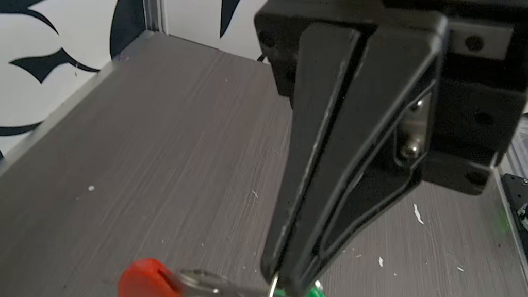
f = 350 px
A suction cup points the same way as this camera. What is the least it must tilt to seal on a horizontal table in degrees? 48 degrees
